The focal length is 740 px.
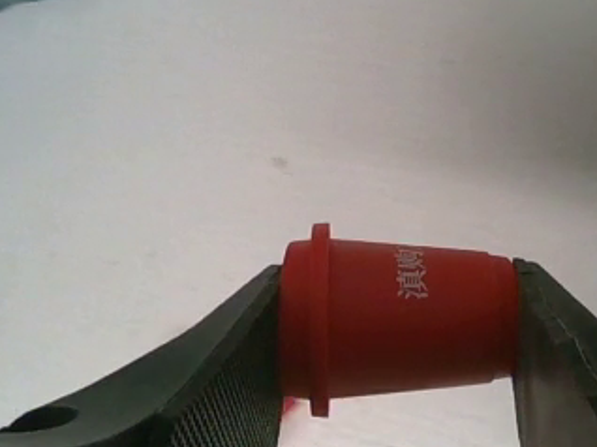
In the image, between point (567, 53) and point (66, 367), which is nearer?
point (567, 53)

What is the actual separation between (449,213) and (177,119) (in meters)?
0.10

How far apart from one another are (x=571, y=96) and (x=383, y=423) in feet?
0.38

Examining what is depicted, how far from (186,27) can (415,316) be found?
16.2cm

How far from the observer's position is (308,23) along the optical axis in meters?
0.24

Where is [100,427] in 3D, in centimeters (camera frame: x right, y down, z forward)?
(-1.9, 2.0, 7.5)

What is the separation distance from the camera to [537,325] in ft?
0.35

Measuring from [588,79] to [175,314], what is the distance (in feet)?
0.50

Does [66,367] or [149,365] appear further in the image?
[66,367]

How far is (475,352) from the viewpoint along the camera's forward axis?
130 mm

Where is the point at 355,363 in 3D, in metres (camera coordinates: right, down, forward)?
(0.010, 0.024, 0.126)

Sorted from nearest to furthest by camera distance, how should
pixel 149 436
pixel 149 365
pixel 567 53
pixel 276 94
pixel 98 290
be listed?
pixel 149 436 < pixel 149 365 < pixel 567 53 < pixel 276 94 < pixel 98 290

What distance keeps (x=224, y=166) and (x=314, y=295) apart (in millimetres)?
130

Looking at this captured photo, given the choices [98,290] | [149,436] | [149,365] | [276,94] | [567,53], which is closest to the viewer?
[149,436]

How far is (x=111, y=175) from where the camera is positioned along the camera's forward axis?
0.26 m

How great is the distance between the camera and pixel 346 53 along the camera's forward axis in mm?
234

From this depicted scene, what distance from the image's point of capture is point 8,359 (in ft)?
0.92

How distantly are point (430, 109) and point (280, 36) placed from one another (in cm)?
5.6

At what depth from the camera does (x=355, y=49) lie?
9.16 inches

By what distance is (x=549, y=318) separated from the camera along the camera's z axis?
106mm

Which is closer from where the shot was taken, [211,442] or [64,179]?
[211,442]

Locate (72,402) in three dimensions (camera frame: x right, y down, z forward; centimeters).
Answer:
(-2.5, 2.0, 8.7)

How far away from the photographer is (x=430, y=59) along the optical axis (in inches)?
8.83
